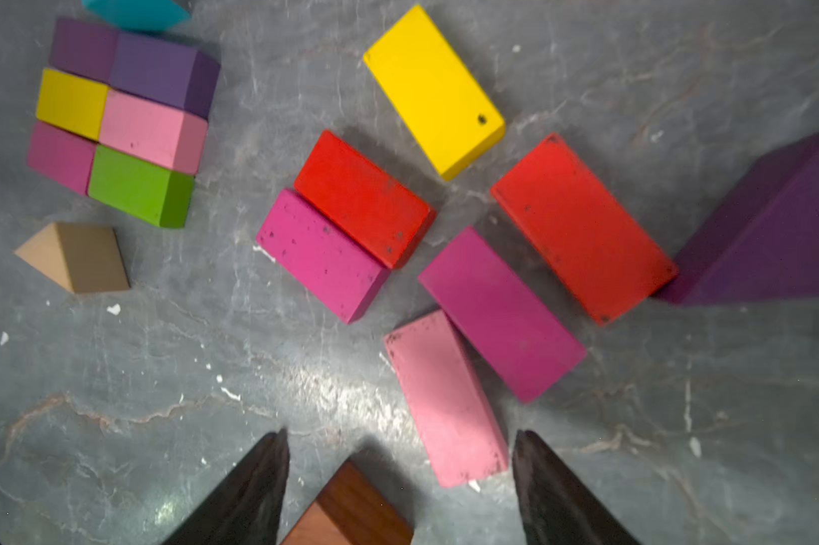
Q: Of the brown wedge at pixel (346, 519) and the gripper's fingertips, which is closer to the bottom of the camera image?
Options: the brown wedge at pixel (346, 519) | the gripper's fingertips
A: the brown wedge at pixel (346, 519)
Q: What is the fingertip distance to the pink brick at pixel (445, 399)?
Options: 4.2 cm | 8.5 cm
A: 4.2 cm
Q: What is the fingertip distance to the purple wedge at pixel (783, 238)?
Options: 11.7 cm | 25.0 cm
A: 11.7 cm
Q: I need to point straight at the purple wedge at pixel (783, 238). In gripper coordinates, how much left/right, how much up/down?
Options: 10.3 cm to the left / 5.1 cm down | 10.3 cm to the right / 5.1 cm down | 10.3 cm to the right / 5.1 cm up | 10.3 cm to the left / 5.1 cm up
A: 10.3 cm to the right / 5.1 cm up
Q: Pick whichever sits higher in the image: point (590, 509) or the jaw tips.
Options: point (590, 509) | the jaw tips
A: the jaw tips
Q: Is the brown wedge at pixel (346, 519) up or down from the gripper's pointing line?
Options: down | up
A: down
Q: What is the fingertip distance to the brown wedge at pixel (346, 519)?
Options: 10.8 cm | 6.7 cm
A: 6.7 cm
